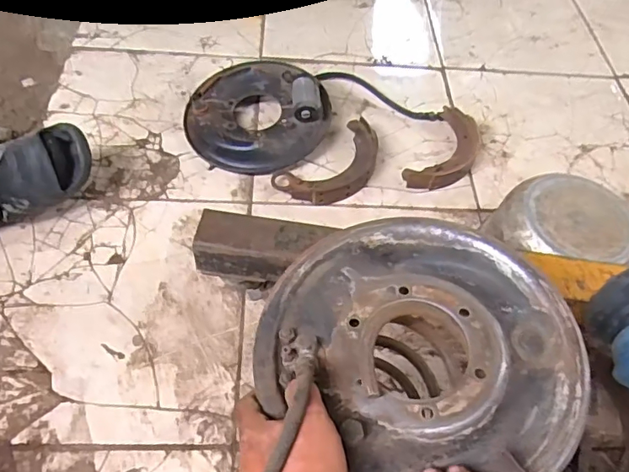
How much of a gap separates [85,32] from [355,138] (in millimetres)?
624

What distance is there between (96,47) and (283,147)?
1.594ft

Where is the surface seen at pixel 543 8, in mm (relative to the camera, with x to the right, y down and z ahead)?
(563, -561, 1297)

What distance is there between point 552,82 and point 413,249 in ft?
2.748

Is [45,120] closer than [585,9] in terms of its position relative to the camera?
Yes

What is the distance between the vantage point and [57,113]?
98.1cm

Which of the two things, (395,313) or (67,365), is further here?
(67,365)

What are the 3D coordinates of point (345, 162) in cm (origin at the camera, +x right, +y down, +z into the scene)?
(5.6, -13.4, 95.6)

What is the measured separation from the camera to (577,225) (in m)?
0.772

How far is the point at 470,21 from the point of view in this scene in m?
1.242

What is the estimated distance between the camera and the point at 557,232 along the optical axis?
766 mm

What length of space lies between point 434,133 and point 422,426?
73.0 centimetres

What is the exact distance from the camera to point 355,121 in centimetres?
99.4

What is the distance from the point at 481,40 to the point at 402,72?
22.8 centimetres

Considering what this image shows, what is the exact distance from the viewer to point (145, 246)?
83.5cm

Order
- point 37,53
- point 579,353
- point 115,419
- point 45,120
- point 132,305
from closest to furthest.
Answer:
point 579,353, point 115,419, point 132,305, point 45,120, point 37,53

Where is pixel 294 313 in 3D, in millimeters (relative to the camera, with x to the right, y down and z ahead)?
(-18, 70, 479)

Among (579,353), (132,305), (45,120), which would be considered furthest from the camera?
(45,120)

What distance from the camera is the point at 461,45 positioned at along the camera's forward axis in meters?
1.204

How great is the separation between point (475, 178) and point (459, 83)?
26.7 cm

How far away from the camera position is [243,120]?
3.280 feet

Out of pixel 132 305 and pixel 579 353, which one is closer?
pixel 579 353

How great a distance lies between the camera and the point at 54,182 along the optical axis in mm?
807
